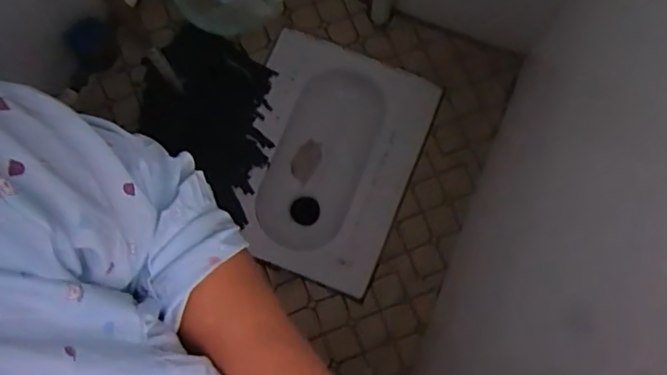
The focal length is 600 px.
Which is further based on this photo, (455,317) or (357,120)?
(357,120)

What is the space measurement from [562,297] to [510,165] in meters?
0.303

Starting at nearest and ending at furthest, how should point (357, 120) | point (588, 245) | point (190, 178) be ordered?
1. point (190, 178)
2. point (588, 245)
3. point (357, 120)

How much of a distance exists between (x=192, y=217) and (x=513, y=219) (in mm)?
1027

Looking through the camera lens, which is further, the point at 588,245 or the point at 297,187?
the point at 297,187

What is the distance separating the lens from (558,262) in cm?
124.3

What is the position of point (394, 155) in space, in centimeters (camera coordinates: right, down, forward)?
(14.1, -7.3, 138.6)

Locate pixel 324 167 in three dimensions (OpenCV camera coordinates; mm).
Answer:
(-22, -49, 1481)

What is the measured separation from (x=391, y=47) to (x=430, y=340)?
2.176 ft

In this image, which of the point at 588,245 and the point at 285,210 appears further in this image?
the point at 285,210

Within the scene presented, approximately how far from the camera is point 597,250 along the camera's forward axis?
1212 millimetres

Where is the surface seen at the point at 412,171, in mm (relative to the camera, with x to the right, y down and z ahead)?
(179, -37, 1361)

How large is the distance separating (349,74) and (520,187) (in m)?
0.466

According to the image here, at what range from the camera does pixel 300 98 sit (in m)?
1.418

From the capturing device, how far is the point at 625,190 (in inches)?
47.04

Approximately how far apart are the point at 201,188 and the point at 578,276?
1009mm

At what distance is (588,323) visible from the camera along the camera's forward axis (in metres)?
1.182

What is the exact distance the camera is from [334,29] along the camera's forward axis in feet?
4.833

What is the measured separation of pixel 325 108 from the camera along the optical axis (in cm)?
142.8

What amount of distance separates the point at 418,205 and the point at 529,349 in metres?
0.375

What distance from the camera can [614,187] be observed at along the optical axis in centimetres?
120.7

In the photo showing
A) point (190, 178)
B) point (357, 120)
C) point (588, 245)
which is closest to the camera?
point (190, 178)

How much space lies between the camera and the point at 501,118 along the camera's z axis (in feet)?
4.567
